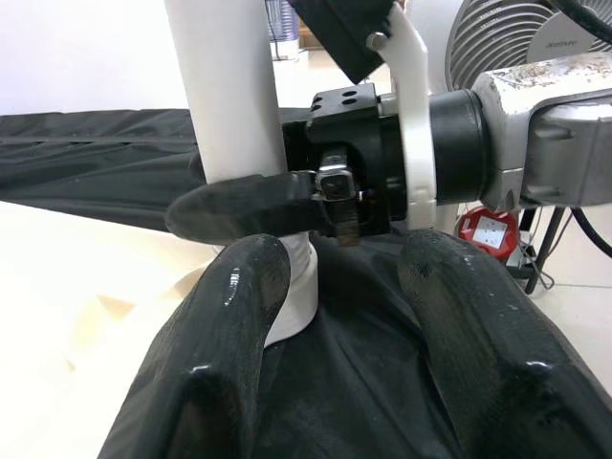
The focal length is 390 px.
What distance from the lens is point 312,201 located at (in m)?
0.13

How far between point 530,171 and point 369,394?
0.365ft

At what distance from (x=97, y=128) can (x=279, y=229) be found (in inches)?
17.65

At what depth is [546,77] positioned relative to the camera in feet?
0.42

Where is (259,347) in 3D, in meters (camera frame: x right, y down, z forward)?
(-0.010, 0.024, 0.076)

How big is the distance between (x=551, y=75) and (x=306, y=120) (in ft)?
0.30

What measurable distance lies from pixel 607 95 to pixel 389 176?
7.2cm

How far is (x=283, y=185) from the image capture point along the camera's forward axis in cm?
13.9

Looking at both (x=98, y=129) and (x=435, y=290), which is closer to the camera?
(x=435, y=290)

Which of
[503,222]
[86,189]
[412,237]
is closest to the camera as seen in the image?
[412,237]

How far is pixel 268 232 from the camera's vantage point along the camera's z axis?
14.6cm

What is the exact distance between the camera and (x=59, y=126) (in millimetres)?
492

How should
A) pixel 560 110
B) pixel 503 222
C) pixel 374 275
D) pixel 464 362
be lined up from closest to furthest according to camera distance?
pixel 464 362
pixel 560 110
pixel 374 275
pixel 503 222

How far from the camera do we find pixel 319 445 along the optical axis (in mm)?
147

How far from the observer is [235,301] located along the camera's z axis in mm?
66

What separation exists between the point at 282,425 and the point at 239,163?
10.8cm

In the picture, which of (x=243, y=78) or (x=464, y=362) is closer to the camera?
(x=464, y=362)

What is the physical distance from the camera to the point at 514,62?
16.00 inches

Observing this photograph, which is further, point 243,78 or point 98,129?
point 98,129

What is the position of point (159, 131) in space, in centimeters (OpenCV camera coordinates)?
(-18.4, -11.6, 46.3)

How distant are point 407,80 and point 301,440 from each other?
13.8 centimetres

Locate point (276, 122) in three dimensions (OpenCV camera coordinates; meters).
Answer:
(-0.014, -0.043, 0.159)

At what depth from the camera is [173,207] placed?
0.17m
